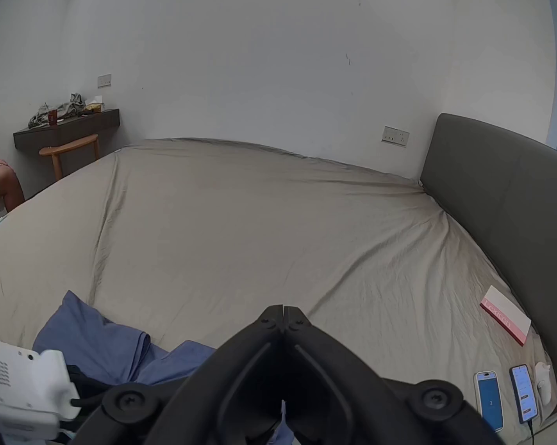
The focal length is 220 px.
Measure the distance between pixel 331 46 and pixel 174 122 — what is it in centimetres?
112.9

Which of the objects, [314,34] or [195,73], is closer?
[314,34]

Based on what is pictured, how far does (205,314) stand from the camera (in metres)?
0.379

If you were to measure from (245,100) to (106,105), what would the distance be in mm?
1211

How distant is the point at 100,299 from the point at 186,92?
1355 millimetres

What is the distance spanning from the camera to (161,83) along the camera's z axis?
3.891 feet

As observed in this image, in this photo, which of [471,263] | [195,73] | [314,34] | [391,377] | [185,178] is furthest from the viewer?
[195,73]

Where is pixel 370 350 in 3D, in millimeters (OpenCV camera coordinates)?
(169, 238, 347)

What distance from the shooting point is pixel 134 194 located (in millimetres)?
707

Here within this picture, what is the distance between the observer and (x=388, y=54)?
955 mm

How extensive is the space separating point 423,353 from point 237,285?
0.414 m

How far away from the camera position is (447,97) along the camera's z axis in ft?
3.266

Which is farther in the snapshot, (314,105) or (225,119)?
(225,119)

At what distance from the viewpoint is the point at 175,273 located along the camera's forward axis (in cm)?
44.8

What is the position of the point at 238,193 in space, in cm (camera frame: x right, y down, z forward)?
(-14.9, -10.6, 80.5)

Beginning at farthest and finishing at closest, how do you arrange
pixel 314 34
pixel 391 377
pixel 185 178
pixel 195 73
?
pixel 195 73 → pixel 314 34 → pixel 185 178 → pixel 391 377

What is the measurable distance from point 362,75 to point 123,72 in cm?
167.2

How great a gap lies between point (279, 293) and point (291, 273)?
0.069m

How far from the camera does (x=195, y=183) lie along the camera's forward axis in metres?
0.836

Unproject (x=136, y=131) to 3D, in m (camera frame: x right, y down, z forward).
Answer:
(-1.088, -0.690, 1.387)

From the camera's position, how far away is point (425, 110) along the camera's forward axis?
3.572 ft

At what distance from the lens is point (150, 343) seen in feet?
0.986

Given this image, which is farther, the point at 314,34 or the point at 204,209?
the point at 314,34
